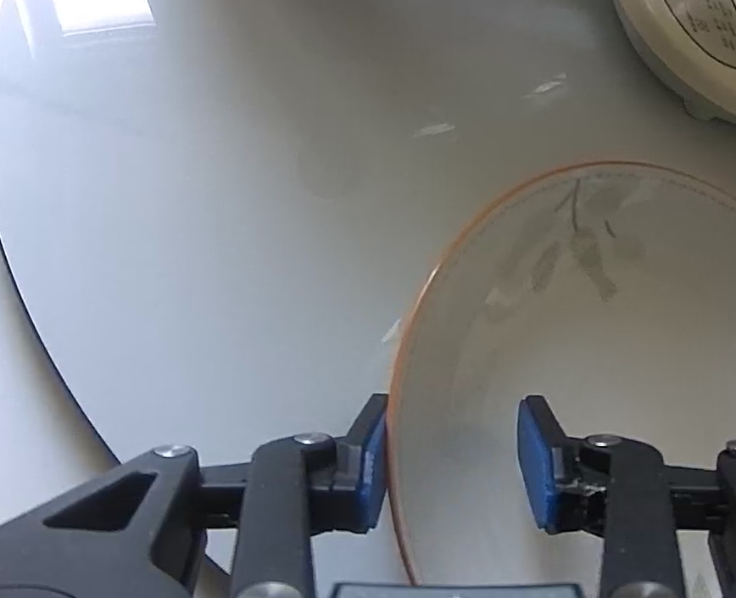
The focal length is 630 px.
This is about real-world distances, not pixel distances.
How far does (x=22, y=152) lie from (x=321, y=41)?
0.121 m

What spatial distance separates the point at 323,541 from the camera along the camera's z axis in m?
0.171

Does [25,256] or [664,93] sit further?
[664,93]

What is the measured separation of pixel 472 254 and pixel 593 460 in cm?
9.0

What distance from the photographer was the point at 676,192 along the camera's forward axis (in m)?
0.200

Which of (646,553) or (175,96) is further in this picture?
(175,96)

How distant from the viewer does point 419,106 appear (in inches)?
9.25

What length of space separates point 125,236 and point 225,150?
1.77 inches

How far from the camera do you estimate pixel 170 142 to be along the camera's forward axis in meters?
0.209

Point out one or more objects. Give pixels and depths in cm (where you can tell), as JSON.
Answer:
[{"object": "white bowl", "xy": [629, 342], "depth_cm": 20.3}, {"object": "round glass table", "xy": [163, 153]}]

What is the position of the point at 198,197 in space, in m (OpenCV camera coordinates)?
(-0.056, -0.032, 0.205)

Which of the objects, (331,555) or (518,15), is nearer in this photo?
(331,555)

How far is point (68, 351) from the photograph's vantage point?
7.09 inches

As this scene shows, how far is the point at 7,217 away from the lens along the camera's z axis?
19.0 centimetres

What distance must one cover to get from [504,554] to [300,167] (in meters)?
0.139

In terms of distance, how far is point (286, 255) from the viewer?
8.01 inches

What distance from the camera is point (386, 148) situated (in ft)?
0.738

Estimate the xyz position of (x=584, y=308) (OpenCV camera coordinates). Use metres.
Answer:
(0.070, 0.003, 0.202)
